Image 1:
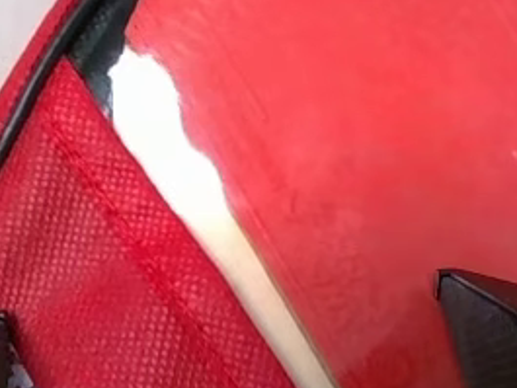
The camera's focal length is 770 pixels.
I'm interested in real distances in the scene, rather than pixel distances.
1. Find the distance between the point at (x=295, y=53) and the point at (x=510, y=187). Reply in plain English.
Straight-line distance, the point at (x=295, y=53) to the point at (x=510, y=187): 4.9 centimeters.
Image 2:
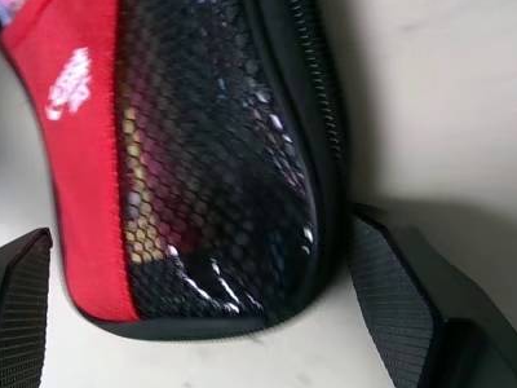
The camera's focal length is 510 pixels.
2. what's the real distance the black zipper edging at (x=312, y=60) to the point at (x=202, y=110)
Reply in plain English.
Going straight from the black zipper edging at (x=312, y=60) to the point at (x=202, y=110) covers 3.0 centimeters.
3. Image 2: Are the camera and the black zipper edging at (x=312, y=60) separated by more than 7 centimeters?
Yes
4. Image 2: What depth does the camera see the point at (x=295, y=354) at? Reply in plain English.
From the lens, the point at (x=295, y=354) is about 15.1 centimeters away.
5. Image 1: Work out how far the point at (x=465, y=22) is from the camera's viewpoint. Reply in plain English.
The depth at the point at (x=465, y=22) is 15.8 centimeters.
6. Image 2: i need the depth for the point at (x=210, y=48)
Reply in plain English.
The camera sees the point at (x=210, y=48) at a depth of 12.4 centimeters.
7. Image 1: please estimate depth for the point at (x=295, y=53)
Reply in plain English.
The point at (x=295, y=53) sits 15.4 centimeters from the camera.
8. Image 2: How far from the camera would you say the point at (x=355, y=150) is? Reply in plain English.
The point at (x=355, y=150) lies at roughly 13.3 centimeters from the camera.
